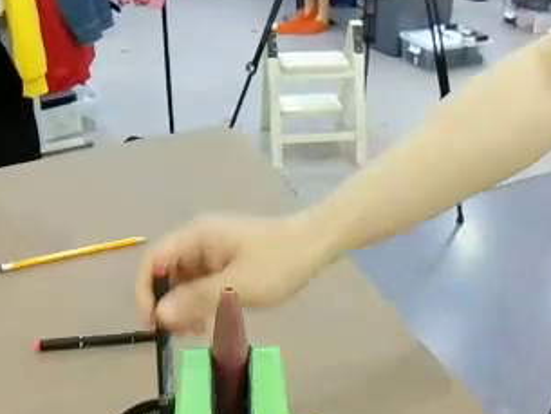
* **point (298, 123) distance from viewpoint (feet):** 10.9
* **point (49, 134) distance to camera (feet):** 10.3
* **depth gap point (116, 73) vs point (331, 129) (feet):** 2.2
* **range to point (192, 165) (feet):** 3.1
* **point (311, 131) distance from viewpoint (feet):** 10.6
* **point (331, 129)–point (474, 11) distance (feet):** 9.4
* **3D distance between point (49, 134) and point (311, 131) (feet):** 4.3
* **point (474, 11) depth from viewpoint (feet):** 17.6
